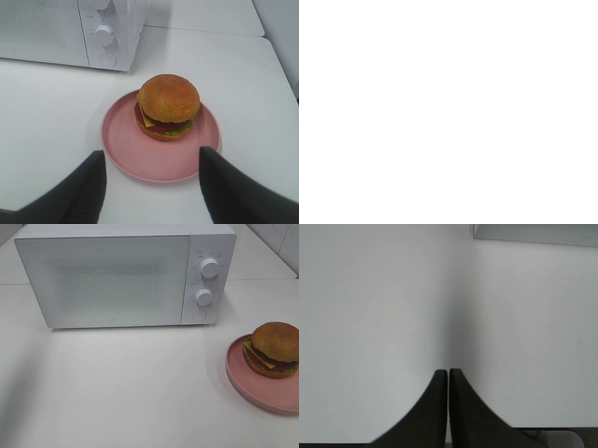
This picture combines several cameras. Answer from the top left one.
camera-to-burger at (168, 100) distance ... 37 centimeters
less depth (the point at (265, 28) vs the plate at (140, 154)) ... The plate at (140, 154)
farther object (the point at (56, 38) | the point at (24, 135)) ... The point at (56, 38)
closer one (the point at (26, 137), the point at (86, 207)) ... The point at (86, 207)
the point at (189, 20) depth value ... 75 centimeters
